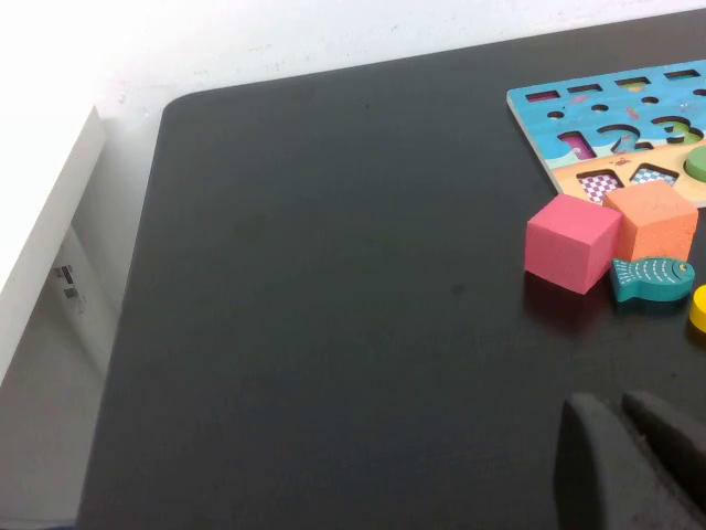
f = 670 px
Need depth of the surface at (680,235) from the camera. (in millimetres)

I'd estimate 355 millimetres.

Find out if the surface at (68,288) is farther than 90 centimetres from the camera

No.

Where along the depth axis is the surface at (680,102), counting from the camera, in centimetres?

It's about 49.8 centimetres away.

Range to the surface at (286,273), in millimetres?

Looks like 404 millimetres.

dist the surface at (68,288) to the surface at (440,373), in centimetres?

The distance is about 49.2 centimetres.

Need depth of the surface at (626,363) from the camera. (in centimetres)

About 32.0 centimetres.

